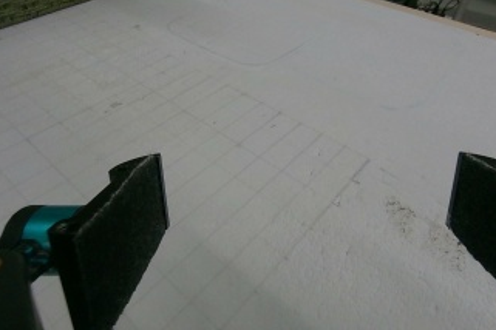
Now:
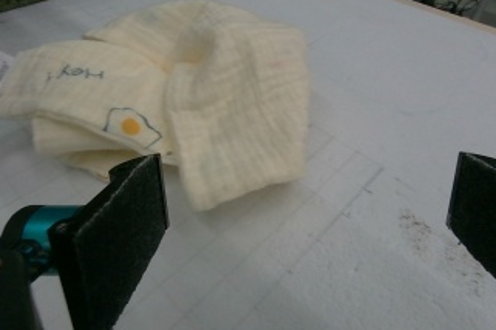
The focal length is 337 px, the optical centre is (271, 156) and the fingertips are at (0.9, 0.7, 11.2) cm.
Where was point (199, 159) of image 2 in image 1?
[194, 156]
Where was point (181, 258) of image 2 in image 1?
[183, 250]
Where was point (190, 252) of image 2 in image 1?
[192, 244]
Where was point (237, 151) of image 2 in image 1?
[229, 149]
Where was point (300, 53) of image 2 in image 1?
[286, 56]
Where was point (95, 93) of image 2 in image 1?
[88, 98]
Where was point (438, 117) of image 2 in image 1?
[419, 112]
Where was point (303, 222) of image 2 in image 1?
[296, 213]
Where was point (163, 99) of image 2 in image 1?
[154, 102]
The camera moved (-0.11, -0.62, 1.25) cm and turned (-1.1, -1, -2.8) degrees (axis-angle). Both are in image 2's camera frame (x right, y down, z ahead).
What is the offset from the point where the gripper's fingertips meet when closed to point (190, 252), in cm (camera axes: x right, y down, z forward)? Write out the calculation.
In image 1: (192, 244)
Lens distortion: small
Corrected for the turn = (192, 244) rotated by (1.1, 1, 2.8) degrees = (195, 233)
Shift in y = 233 - 252 = -19 px
Pixels from centre = 233 - 156 = 77 px
Depth = (focal length * move down - pixels from centre * move ahead) / shift = (337 * (-0.62) - 77 * 1.25) / (-19) = (-208.94 - 96.25) / (-19) = -305.19 / (-19) = 16.1 cm
Right of the camera = (x - centre x) * depth / focal length = (190 - 271) * 16.1 / 337 = -3.9 cm
Down from the camera = (y - centre y) * depth / focal length = (252 - 156) * 16.1 / 337 = 4.6 cm
Offset = (right, down, depth) - fingertips = (-3.9, 4.6, 16.1) - (0.9, 0.7, 11.2) = (-4.8, 3.9, 4.9) cm
If I closed now, would that point be between the fingertips? no
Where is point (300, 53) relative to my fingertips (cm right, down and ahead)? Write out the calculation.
In image 1: (286, 56)
Lens distortion: small
Corrected for the turn = (286, 56) rotated by (1.1, 1, 2.8) degrees = (297, 50)
Shift in x = 297 - 300 = -3 px, too small to triangulate
Estimated depth ~ 20.6 cm
Right of the camera = (x - centre x) * depth / focal length = (300 - 271) * 20.6 / 337 = 1.8 cm
Down from the camera = (y - centre y) * depth / focal length = (53 - 156) * 20.6 / 337 = -6.3 cm
Offset = (right, down, depth) - fingertips = (1.8, -6.3, 20.6) - (0.9, 0.7, 11.2) = (0.9, -7.0, 9.4) cm
If I closed now, would that point be between the fingertips? no
